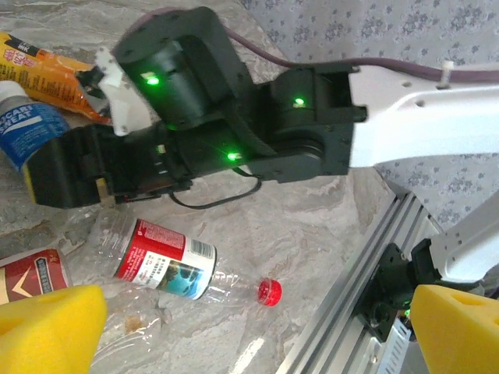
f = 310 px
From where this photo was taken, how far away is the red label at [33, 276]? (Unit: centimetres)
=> 23.4
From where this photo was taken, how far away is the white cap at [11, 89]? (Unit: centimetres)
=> 30.4
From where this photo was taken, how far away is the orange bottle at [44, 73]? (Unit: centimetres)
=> 32.6
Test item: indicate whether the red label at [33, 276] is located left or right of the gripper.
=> left
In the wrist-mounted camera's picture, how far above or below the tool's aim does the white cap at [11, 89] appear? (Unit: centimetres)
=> up by 3.0
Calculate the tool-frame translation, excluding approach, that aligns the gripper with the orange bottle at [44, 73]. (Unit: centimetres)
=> left by 23.0, then up by 4.2
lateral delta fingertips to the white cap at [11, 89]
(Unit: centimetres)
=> left by 24.7
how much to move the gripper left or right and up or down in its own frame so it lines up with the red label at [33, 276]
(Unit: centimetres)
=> left by 17.3, then down by 9.2
